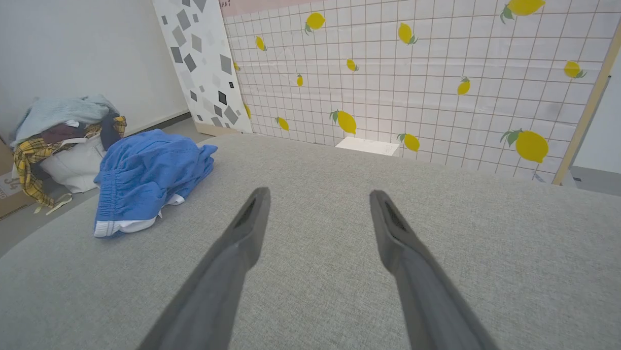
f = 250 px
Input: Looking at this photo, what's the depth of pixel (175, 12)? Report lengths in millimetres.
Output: around 1196 mm
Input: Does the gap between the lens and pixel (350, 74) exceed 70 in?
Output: no
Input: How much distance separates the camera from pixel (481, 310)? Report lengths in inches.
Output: around 7.3 in
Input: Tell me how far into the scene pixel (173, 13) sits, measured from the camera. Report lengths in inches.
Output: around 47.5 in
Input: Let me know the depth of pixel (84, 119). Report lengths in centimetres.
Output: around 113.1 cm
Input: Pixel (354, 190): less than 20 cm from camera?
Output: no
